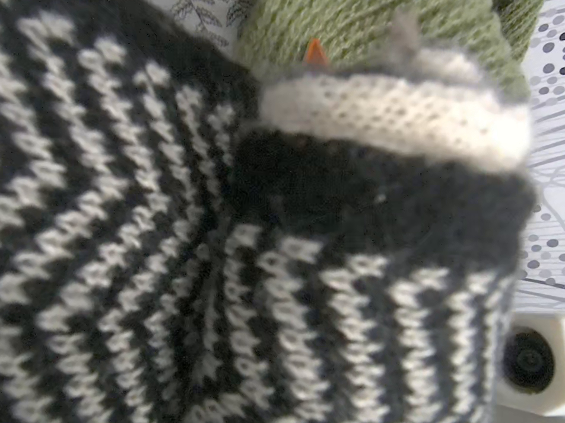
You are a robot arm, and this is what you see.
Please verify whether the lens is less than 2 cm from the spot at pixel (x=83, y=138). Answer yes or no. No
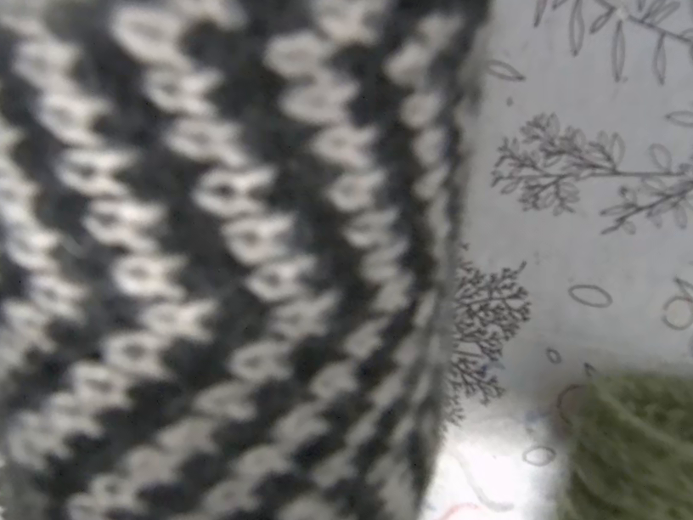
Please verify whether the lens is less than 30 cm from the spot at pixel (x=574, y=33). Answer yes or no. Yes
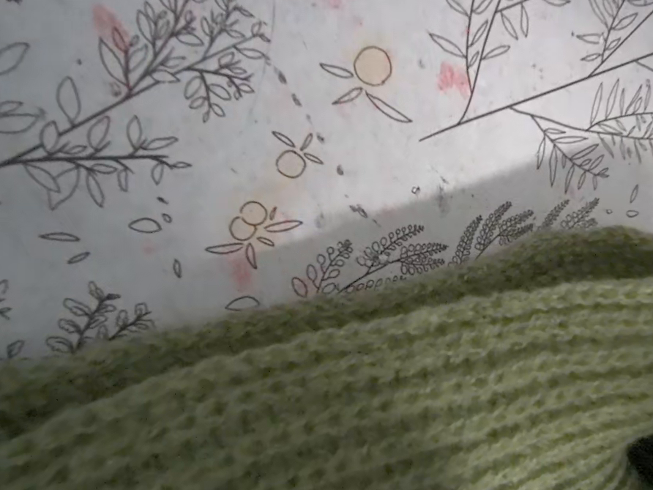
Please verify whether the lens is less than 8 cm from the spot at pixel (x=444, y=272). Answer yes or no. No
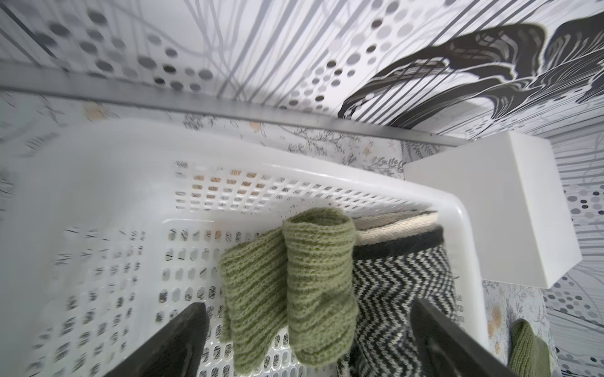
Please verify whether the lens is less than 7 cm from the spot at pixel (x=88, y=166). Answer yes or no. No
